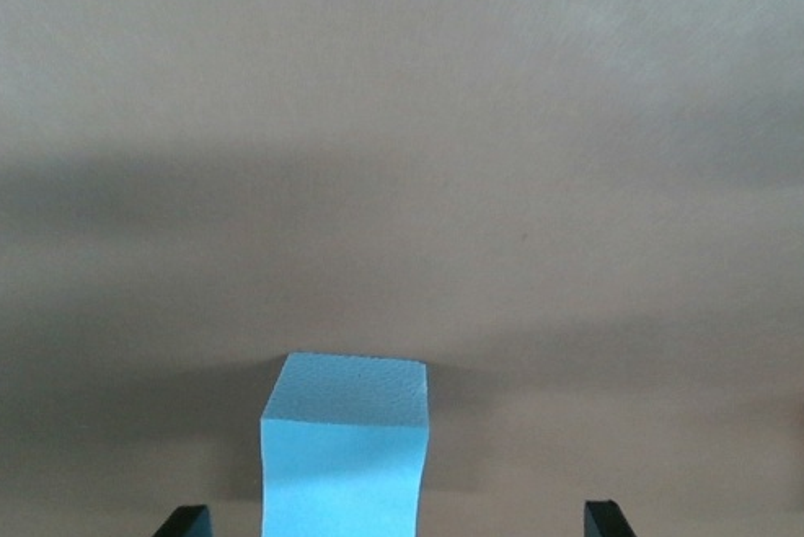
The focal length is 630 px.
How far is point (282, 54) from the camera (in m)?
0.239
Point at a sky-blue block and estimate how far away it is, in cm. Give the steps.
Pixel: (344, 425)
Endpoints: (263, 456), (422, 464)
Size in pixels = √((422 - 263)² + (464 - 456)²) = 159 px
True size ≈ 5.6 cm
Distance from the camera = focal length × true size / size in pixels = 630 × 5.6 / 159 = 22.2 cm
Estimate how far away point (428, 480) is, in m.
0.299
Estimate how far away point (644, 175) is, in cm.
26.0
